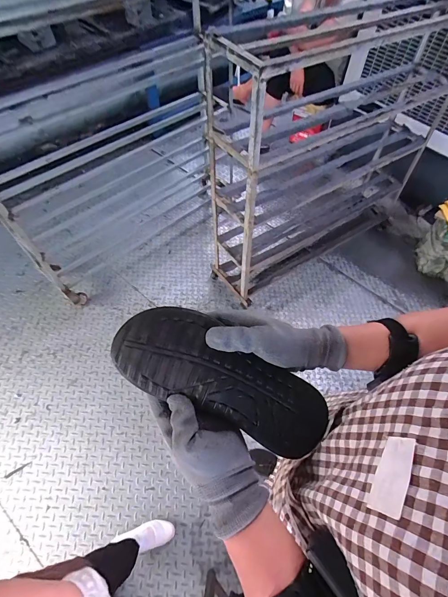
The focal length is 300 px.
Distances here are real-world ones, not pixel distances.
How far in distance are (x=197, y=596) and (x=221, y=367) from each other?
1167 mm

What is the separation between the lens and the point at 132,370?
349 mm

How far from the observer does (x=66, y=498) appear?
116.8 centimetres

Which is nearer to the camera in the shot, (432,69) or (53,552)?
(53,552)

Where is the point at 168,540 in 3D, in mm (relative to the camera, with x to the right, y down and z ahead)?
(-209, 924, 1050)

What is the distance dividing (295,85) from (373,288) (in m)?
1.568

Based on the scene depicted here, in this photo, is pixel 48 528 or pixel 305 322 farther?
pixel 305 322

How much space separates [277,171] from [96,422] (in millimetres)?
1441

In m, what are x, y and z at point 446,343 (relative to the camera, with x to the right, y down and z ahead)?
(0.278, 0.058, 0.351)

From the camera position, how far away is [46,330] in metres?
1.672

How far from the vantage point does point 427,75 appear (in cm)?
167.9

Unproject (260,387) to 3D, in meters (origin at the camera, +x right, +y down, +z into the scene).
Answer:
(0.045, 0.107, 0.342)

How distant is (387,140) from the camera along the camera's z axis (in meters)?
1.748

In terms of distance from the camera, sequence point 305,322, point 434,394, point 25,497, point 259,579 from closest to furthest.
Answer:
point 434,394 < point 259,579 < point 25,497 < point 305,322

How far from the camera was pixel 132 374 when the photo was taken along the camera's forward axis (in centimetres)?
34.9

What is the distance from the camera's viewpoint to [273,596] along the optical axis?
235 mm

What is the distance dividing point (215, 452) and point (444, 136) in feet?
7.849

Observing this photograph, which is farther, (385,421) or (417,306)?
(417,306)

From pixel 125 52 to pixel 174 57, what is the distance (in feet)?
1.986

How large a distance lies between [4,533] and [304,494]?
139.2cm

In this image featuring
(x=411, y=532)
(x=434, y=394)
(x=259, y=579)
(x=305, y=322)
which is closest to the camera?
(x=411, y=532)

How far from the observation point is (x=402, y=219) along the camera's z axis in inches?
85.65

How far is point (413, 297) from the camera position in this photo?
1804mm
